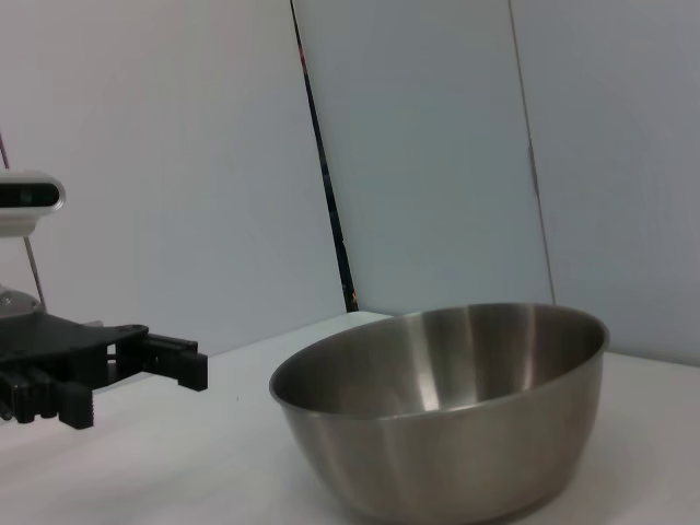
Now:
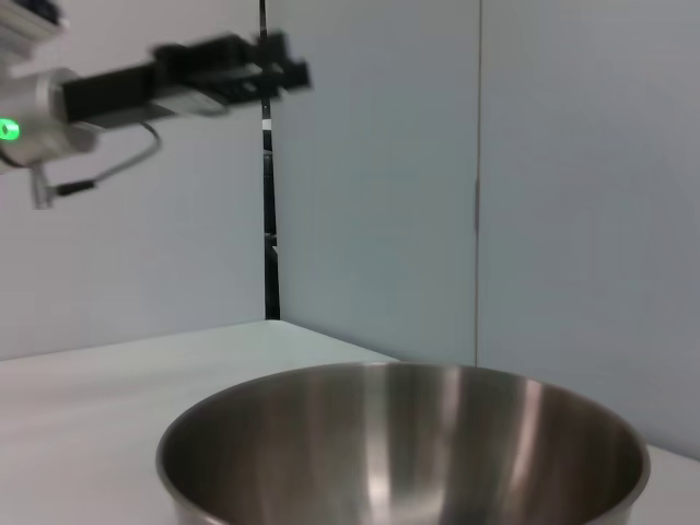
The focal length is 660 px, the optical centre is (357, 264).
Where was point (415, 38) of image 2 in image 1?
[445, 21]
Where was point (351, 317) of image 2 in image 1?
[427, 298]
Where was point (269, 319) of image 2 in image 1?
[349, 312]
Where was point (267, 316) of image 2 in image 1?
[347, 310]
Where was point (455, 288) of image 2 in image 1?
[524, 254]
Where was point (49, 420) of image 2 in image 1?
[175, 433]
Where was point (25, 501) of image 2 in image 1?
[173, 506]
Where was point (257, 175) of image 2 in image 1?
[315, 178]
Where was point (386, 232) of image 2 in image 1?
[448, 211]
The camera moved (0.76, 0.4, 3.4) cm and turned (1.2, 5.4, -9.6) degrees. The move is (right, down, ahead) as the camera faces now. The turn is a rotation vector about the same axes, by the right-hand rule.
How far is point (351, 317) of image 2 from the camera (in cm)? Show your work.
In image 1: (427, 298)
Lens distortion: small
With the camera's turn undone = (427, 298) rotated by (-1.2, -5.4, 9.6) degrees = (357, 318)
Disparity in x = 357 - 351 = 6 px, too small to triangulate
Depth ≈ 82.6 cm
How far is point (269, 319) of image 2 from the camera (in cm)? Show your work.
In image 1: (349, 312)
Lens distortion: small
With the camera's turn undone = (349, 312) rotated by (-1.2, -5.4, 9.6) degrees = (278, 319)
Disparity in x = 278 - 269 = 9 px, too small to triangulate
Depth ≈ 97.6 cm
